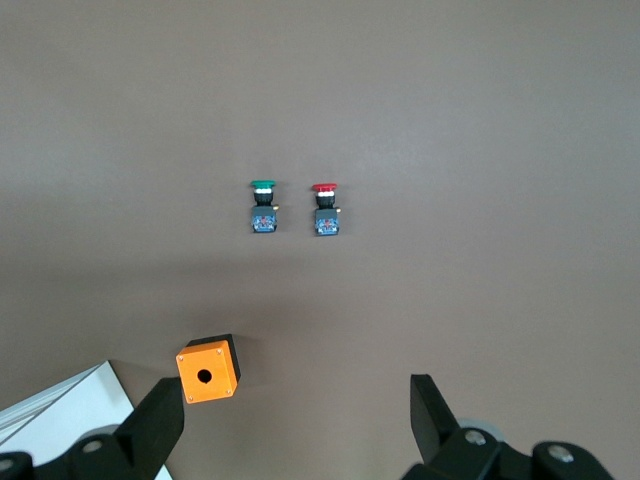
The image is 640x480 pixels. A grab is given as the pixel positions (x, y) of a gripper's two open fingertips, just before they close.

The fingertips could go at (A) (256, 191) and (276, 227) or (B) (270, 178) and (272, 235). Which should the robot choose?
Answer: B

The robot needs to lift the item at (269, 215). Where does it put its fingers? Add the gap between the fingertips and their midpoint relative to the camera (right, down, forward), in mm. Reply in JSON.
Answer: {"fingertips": [[249, 207], [284, 206]], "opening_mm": 55, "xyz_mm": [-87, -54, 608]}

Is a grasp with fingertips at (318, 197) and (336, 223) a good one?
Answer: No

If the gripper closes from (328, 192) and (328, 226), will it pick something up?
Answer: No

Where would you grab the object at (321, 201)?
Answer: [[309, 209], [344, 209]]

